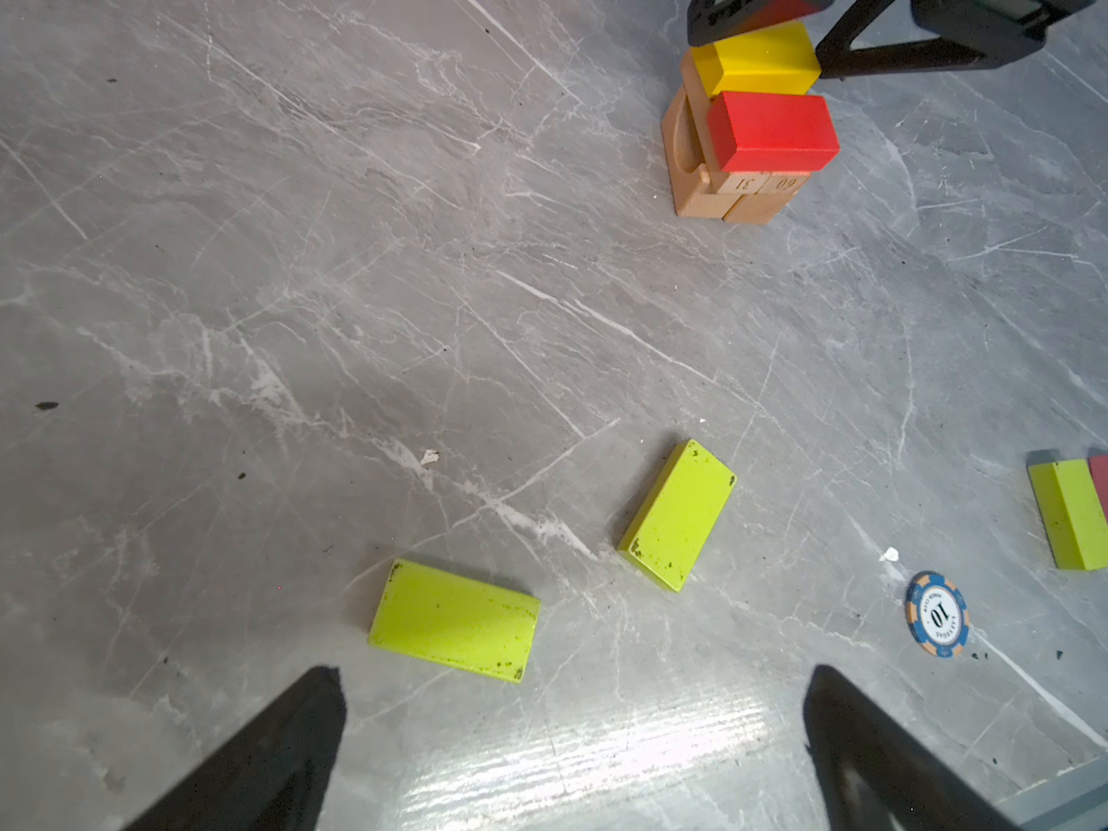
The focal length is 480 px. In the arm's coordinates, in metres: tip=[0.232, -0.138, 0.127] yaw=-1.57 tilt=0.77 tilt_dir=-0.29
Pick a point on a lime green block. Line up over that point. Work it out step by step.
Lime green block: at (454, 620)
Spot straight below the gripper: (498, 630)
Error right in the image ~ -0.017 m
Error up in the image ~ 0.004 m
Image right, in the arm's axes = (cos(yaw), sin(yaw)) = (cos(-1.57), sin(-1.57)) = (0.001, -1.000)
Image up, in the arm's axes = (-sin(yaw), cos(yaw)) = (1.000, 0.001)
Move = error right * image right + error up * image up = -0.017 * (0.001, -1.000) + 0.004 * (1.000, 0.001) = (0.004, 0.017) m
Goal = tip + move = (0.232, -0.138) + (0.004, 0.017) = (0.236, -0.121) m
Length of the move = sqrt(0.004**2 + 0.017**2) = 0.017 m
Lined up already (within 0.02 m)? 0.017 < 0.02, so yes
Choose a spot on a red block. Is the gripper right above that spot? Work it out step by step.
Red block: at (773, 129)
Spot straight below the gripper: (498, 630)
Error right in the image ~ 0.113 m
Error up in the image ~ 0.206 m
Image right, in the arm's axes = (cos(yaw), sin(yaw)) = (cos(-1.57), sin(-1.57)) = (0.001, -1.000)
Image up, in the arm's axes = (-sin(yaw), cos(yaw)) = (1.000, 0.001)
Move = error right * image right + error up * image up = 0.113 * (0.001, -1.000) + 0.206 * (1.000, 0.001) = (0.206, -0.113) m
Goal = tip + move = (0.232, -0.138) + (0.206, -0.113) = (0.438, -0.251) m
Length of the move = sqrt(0.206**2 + (-0.113)**2) = 0.235 m
Lined up (within 0.02 m)? 0.235 >= 0.02, so no
